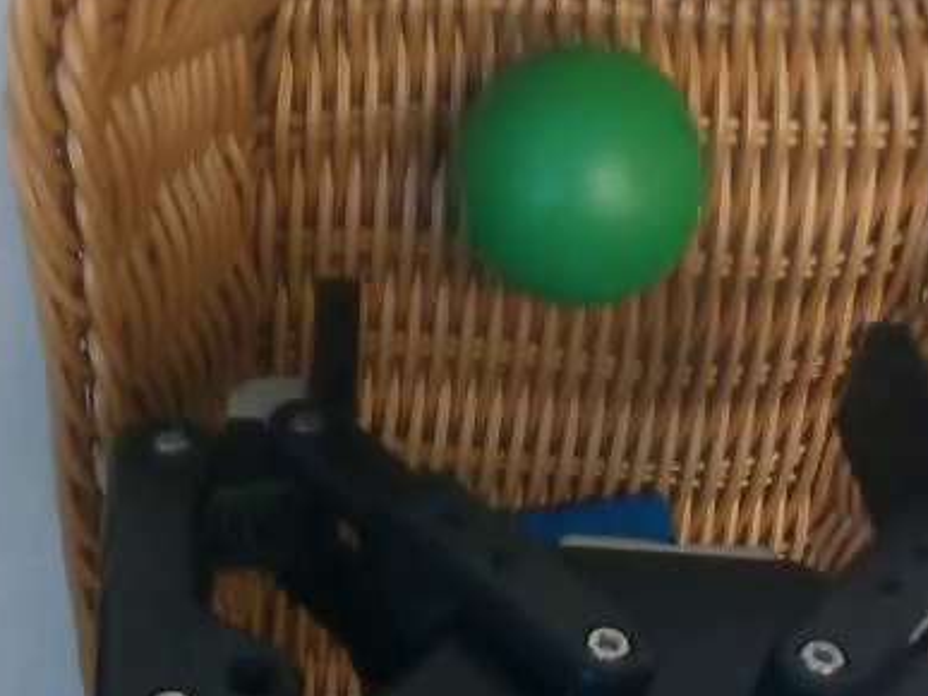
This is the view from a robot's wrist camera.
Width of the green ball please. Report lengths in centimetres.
4.2

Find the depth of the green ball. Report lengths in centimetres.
24.3

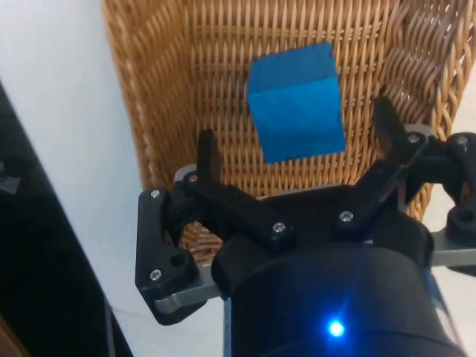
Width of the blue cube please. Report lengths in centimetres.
4.8

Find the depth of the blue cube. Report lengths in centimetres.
24.3

